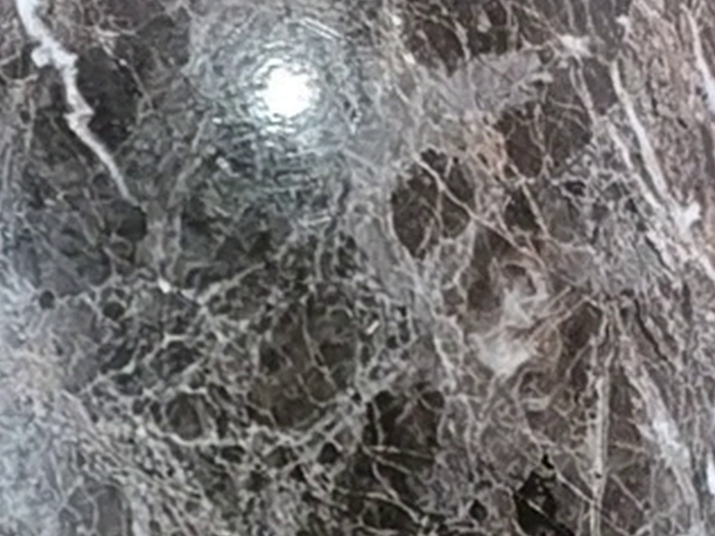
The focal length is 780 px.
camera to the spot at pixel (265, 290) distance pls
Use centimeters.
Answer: 13.3 cm
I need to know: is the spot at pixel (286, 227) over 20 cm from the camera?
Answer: nope
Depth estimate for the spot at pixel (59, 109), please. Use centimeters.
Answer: 14.0 cm
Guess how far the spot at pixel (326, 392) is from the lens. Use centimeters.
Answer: 13.0 cm
